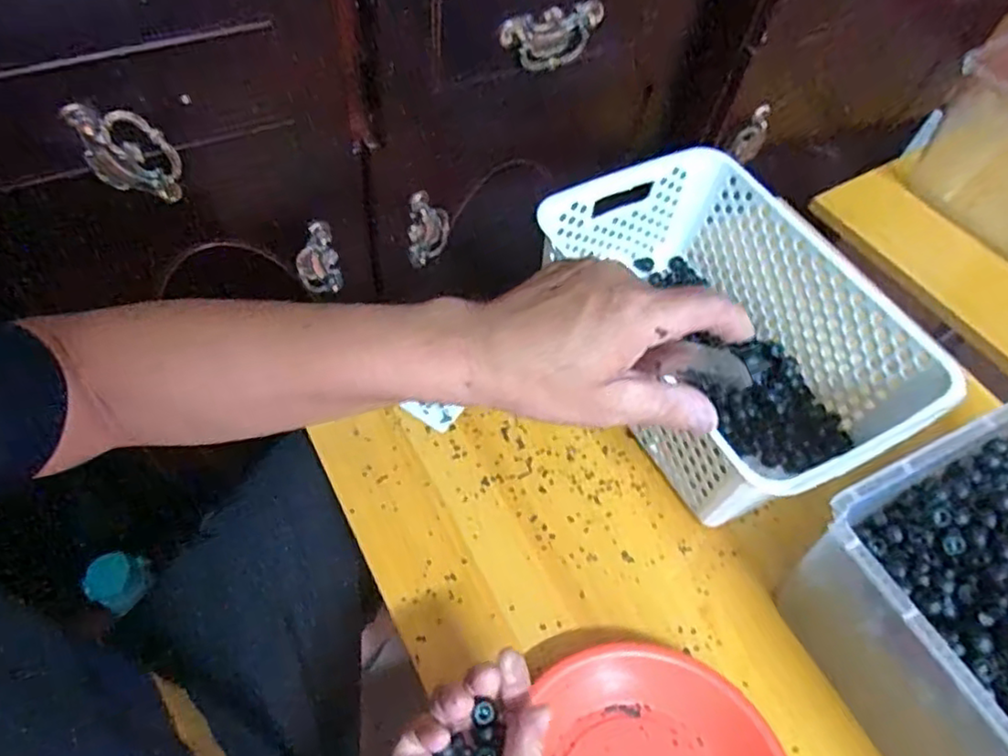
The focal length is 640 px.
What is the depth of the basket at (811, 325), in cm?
55.8
